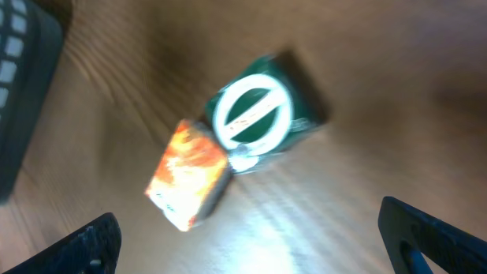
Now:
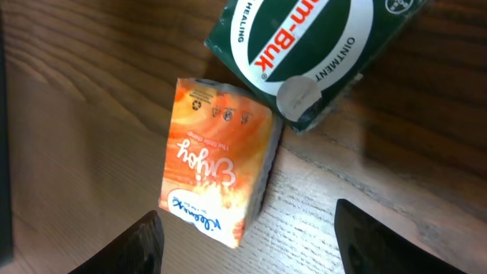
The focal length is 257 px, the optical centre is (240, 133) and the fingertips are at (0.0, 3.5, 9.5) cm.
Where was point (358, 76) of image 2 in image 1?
[276, 154]
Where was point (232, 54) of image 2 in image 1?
[216, 117]
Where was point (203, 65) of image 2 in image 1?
[202, 111]
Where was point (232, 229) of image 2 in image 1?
[188, 219]
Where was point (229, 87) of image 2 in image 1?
[210, 134]
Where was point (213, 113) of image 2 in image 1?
[196, 147]
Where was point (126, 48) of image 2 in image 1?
[155, 81]
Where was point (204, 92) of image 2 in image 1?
[195, 134]
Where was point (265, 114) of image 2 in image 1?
[224, 158]
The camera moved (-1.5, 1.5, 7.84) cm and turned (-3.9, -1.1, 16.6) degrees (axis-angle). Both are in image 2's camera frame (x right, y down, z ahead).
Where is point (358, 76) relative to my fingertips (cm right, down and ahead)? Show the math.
Same point in image 1: (276, 154)
Lens distortion: small
Without the rotation = (276, 154) rotated by (3.9, 1.1, -16.6) degrees = (283, 125)
Parallax in x = 283 - 358 = -75 px
Pixels from centre = 283 - 240 = 43 px
Depth = (focal length × move right - pixels from centre × move ahead) / parallax = (257 × (-1.5) - 43 × 7.84) / (-75) = (-385.5 - 337.12) / (-75) = -722.62 / (-75) = 9.6 cm
Right of the camera = (x - centre x) × depth / focal length = (358 - 240) × 9.6 / 257 = 4.4 cm
Down from the camera = (y - centre y) × depth / focal length = (76 - 133) × 9.6 / 257 = -2.1 cm
Offset = (right, down, depth) - fingertips = (4.4, -2.1, 9.6) - (0.0, 3.5, 9.5) = (4.4, -5.6, 0.1) cm
Is that point where the fingertips would close? no
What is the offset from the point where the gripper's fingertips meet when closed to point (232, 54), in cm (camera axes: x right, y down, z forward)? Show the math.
Same point in image 1: (216, 117)
Lens distortion: small
Without the rotation = (216, 117) rotated by (3.9, 1.1, -16.6) degrees = (215, 106)
Parallax in y = 106 - 54 = 52 px
Pixels from centre = 106 - 133 = -27 px
Depth = (focal length × move down - pixels from centre × move ahead) / parallax = (257 × 1.5 - (-27) × 7.84) / 52 = (385.5 - (-211.68)) / 52 = 597.18 / 52 = 11.5 cm
Right of the camera = (x - centre x) × depth / focal length = (232 - 240) × 11.5 / 257 = -0.4 cm
Down from the camera = (y - centre y) × depth / focal length = (54 - 133) × 11.5 / 257 = -3.5 cm
Offset = (right, down, depth) - fingertips = (-0.4, -3.5, 11.5) - (0.0, 3.5, 9.5) = (-0.4, -7.0, 2.0) cm
Is that point where the fingertips would close? no
